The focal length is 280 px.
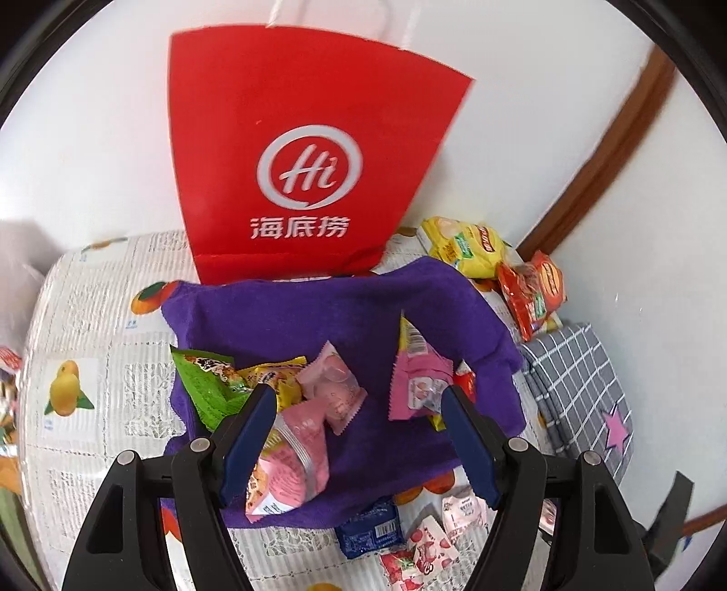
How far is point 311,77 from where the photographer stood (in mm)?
133

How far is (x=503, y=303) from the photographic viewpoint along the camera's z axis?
426mm

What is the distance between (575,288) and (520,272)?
0.963ft

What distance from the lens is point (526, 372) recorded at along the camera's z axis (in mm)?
344

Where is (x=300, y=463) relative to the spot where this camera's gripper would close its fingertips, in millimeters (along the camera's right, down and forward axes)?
(-36, 56, 22)

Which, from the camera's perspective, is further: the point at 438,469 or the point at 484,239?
the point at 484,239

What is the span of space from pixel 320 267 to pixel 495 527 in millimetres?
303

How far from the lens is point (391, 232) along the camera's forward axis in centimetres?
30.4

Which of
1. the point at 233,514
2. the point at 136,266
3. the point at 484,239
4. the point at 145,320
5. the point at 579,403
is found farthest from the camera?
the point at 484,239

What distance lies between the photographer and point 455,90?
15.9cm

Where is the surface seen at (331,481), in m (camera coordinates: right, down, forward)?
(-0.023, 0.142, 0.209)

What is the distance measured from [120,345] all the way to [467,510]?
398 millimetres

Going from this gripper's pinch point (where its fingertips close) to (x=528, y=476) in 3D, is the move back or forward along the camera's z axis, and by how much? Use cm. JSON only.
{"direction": "back", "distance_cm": 7.3}

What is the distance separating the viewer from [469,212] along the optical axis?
0.472m

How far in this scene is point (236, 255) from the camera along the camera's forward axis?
26.8 cm

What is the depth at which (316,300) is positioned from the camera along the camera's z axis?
0.958 feet

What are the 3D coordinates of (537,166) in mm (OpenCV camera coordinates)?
(338, -284, 392)

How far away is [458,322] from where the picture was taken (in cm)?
33.2

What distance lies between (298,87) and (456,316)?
297 mm

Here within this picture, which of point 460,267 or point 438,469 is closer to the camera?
point 438,469

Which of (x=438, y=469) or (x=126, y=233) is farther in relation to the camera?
(x=126, y=233)

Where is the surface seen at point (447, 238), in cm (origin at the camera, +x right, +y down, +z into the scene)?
(13.3, -11.6, 39.3)

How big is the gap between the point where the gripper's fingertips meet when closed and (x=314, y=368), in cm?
10.5

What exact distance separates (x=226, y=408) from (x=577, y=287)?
0.716 meters

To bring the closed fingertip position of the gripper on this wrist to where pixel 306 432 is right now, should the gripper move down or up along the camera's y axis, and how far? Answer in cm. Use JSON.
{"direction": "down", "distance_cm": 4.4}

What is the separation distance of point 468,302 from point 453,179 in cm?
21.0

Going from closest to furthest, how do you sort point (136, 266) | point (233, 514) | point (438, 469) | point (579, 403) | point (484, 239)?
1. point (233, 514)
2. point (438, 469)
3. point (136, 266)
4. point (579, 403)
5. point (484, 239)
